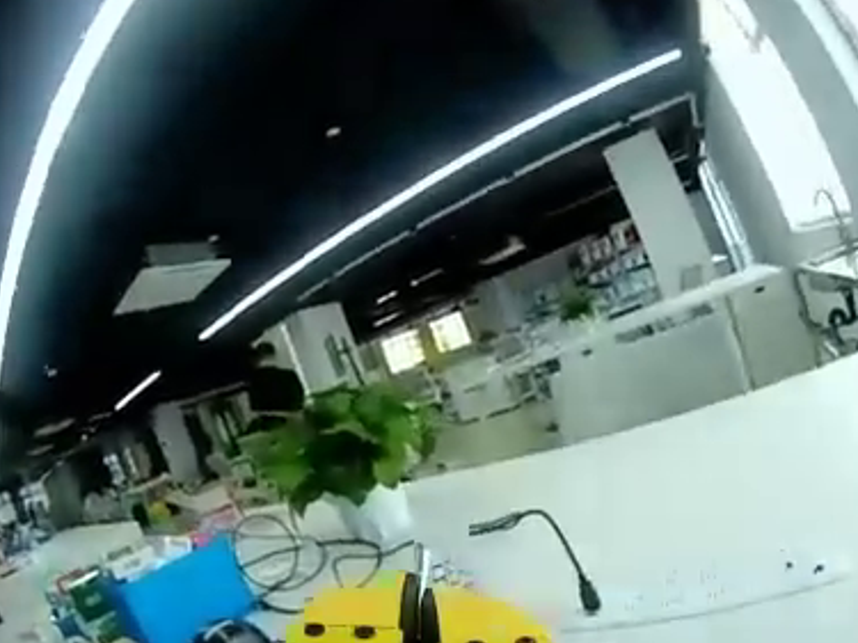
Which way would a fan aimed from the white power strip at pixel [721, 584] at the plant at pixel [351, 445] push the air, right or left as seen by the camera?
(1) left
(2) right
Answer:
(1) left
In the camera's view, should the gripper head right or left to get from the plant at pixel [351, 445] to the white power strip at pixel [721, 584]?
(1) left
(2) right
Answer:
(2) right
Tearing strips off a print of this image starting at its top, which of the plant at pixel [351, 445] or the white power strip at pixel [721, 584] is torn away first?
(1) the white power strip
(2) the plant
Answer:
(2) the plant
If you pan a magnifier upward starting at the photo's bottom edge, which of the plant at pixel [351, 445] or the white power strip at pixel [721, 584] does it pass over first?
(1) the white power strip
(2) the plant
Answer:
(1) the white power strip
